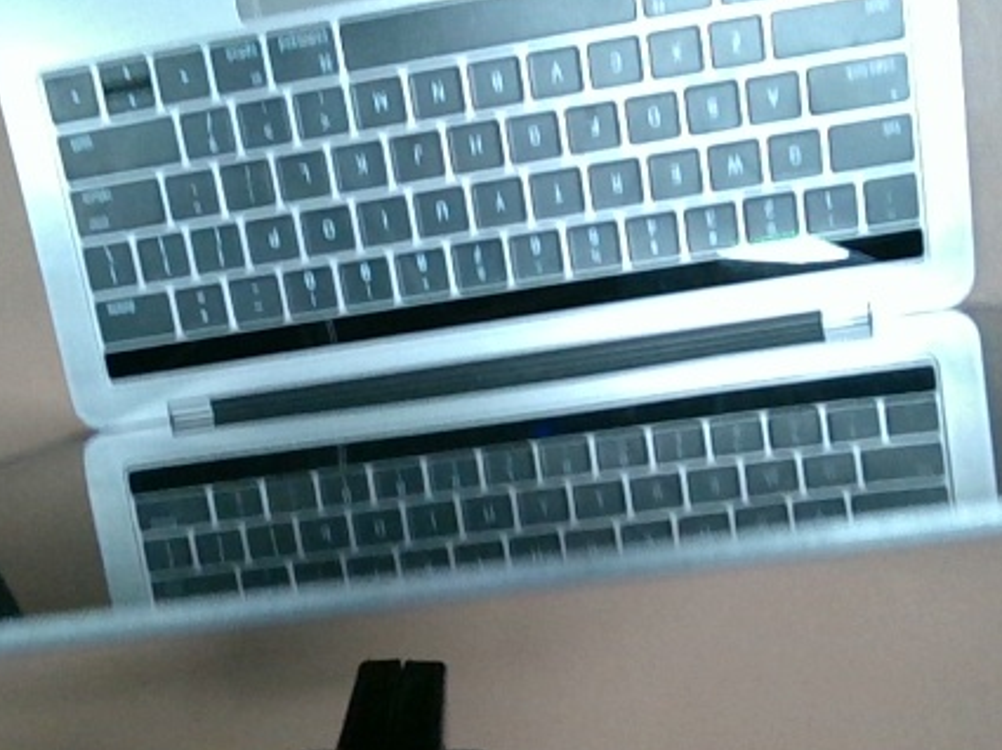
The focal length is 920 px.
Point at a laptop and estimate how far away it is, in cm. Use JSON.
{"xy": [418, 107], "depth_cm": 29.2}
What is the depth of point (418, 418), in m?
0.313
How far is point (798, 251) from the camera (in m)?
0.293
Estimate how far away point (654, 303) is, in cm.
29.9
